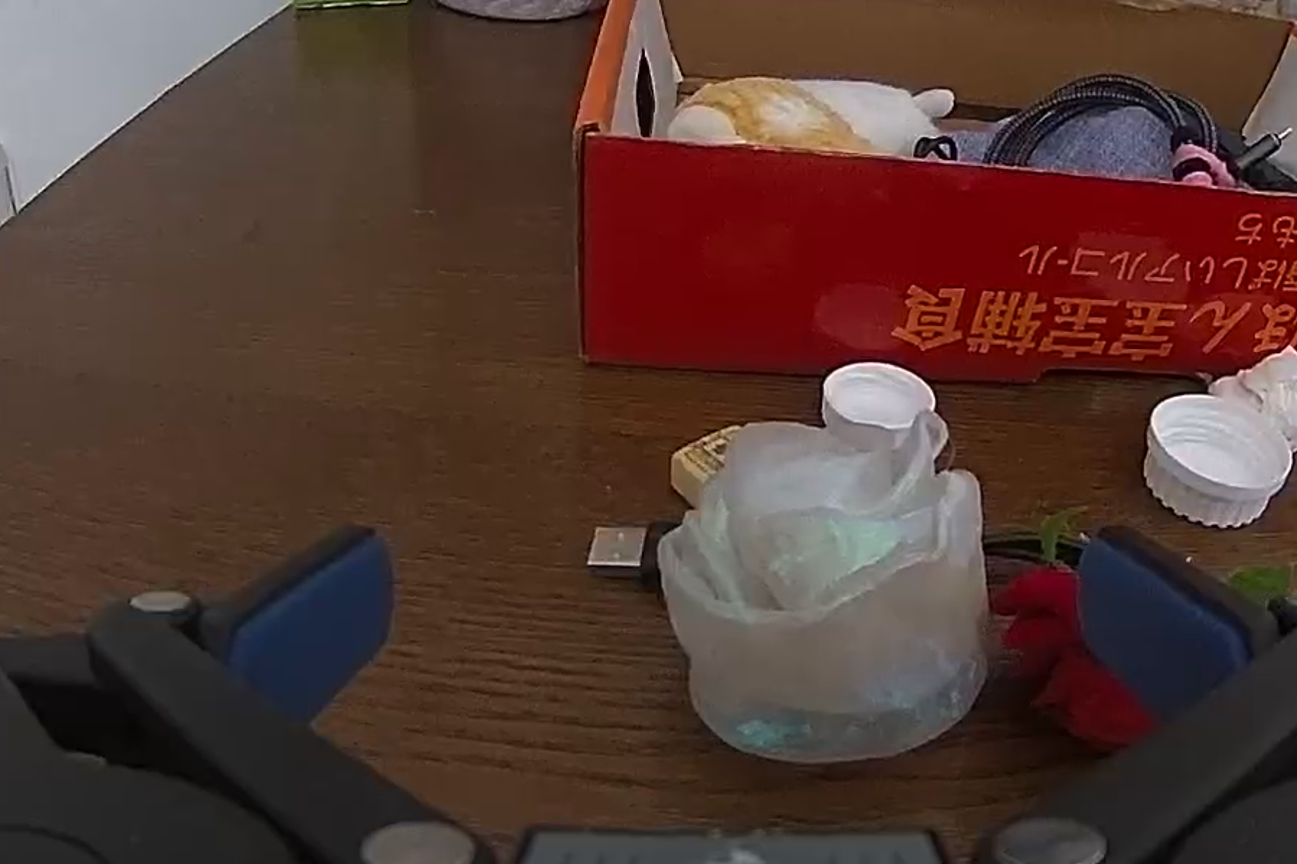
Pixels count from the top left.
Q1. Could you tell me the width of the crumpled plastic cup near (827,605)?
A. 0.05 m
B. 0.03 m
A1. A

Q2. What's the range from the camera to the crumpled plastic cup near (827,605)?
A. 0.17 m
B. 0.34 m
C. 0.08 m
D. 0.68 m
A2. A

